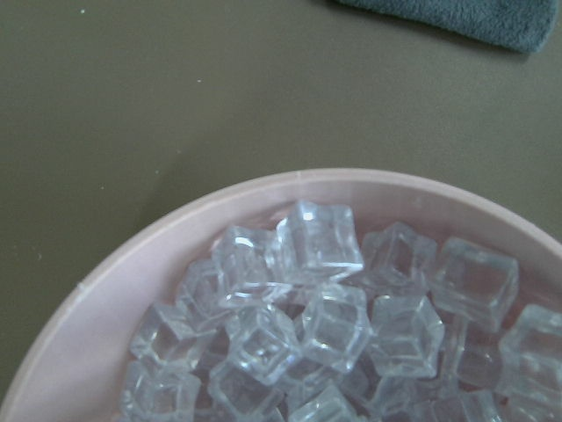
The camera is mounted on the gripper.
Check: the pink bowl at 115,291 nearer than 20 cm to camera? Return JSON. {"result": true}
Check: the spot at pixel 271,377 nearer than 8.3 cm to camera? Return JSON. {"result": false}
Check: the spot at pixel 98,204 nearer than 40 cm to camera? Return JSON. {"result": true}
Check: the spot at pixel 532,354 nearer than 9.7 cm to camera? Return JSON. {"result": false}
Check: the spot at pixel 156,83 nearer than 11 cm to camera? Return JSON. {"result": false}
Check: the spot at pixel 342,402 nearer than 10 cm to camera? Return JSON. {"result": false}
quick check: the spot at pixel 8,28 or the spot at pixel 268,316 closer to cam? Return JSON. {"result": "spot at pixel 268,316"}
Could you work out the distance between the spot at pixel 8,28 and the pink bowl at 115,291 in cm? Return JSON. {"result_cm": 18.6}
